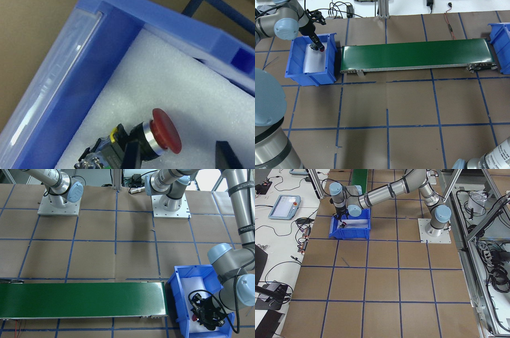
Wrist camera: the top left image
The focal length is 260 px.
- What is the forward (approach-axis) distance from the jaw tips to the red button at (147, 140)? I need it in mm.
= 27
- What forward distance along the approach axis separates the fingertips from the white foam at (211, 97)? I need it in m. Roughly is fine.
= 0.07
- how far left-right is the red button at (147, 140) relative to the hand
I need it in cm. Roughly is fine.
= left: 2
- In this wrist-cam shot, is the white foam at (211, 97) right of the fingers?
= yes
